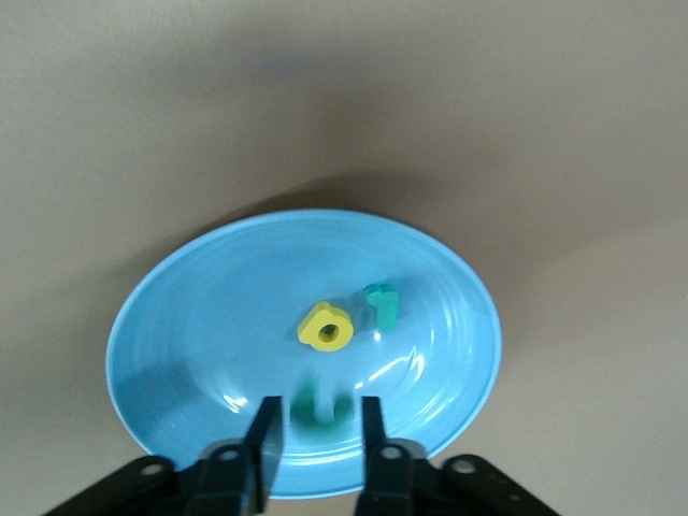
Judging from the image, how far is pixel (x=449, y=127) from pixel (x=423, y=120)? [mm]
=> My estimate is 13 mm.
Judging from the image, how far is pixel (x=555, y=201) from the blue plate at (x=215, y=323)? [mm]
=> My estimate is 181 mm.
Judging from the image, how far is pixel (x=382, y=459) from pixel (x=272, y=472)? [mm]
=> My estimate is 47 mm.
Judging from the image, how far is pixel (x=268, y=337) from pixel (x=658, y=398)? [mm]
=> My estimate is 288 mm.
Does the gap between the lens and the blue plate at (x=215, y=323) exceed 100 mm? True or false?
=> True.
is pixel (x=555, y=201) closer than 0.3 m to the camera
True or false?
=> True.
